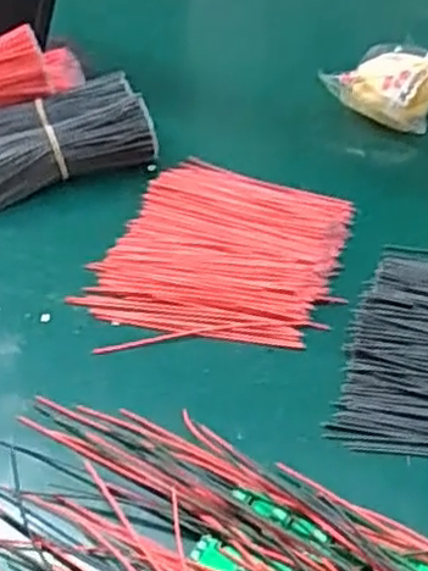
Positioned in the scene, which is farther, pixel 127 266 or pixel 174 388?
pixel 127 266

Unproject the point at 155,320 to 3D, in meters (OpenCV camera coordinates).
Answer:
(-0.031, 0.020, 0.412)

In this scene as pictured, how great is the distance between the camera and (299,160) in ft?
1.79

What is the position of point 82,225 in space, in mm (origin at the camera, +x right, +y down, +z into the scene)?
(-79, -35, 477)

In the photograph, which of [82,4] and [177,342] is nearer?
[177,342]

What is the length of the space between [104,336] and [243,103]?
246mm

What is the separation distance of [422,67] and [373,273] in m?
0.18

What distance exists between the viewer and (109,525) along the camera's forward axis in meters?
0.33

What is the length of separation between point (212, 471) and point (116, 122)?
250mm

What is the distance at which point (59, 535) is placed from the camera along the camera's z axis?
1.065 feet

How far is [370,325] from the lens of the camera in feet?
1.28

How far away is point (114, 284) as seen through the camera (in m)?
0.43

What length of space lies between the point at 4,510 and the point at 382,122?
354 mm

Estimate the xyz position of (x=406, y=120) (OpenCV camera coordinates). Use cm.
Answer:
(13.1, -11.1, 51.7)

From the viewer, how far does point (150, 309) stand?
0.42 metres

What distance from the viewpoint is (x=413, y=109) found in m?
0.51

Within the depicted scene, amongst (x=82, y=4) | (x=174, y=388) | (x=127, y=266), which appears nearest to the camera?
(x=174, y=388)

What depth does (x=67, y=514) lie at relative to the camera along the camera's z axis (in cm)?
33.2

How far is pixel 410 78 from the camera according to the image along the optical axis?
50.7 cm

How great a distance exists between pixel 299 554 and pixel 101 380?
13.7cm

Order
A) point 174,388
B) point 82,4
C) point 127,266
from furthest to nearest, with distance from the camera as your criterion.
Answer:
point 82,4 > point 127,266 > point 174,388

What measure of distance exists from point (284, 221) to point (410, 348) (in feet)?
0.38
